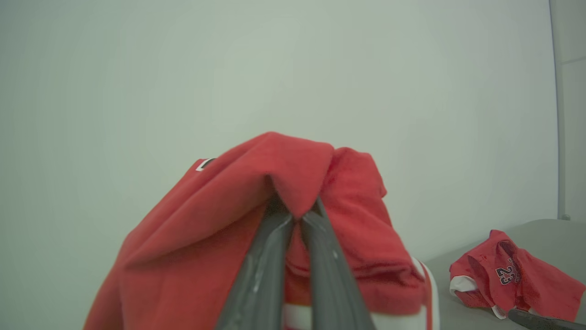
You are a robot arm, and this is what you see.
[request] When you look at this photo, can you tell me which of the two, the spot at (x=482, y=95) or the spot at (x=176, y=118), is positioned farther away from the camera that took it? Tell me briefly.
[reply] The spot at (x=482, y=95).
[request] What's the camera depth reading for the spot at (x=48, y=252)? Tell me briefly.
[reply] 15.8 in.
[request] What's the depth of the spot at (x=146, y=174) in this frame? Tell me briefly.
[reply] Depth: 18.2 in.
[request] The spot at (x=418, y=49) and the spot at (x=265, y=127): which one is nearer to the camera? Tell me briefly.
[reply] the spot at (x=265, y=127)
